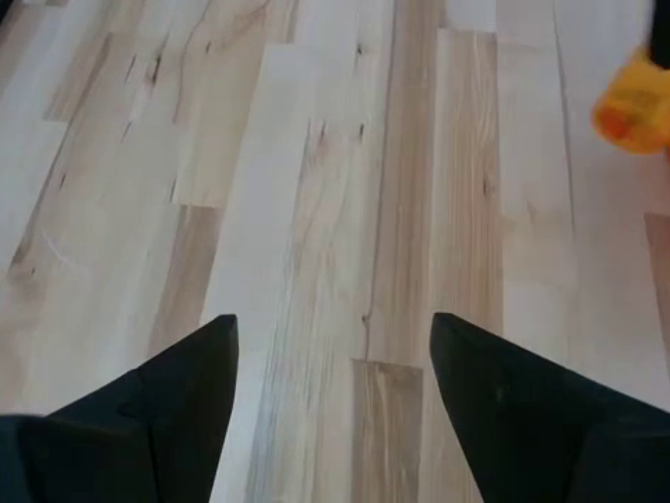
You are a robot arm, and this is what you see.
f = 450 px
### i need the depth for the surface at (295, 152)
0.309 m

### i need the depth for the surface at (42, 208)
0.287 m

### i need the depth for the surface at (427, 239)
0.287 m

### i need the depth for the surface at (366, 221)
0.291 m

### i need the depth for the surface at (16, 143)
0.306 m

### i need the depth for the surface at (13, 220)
0.283 m

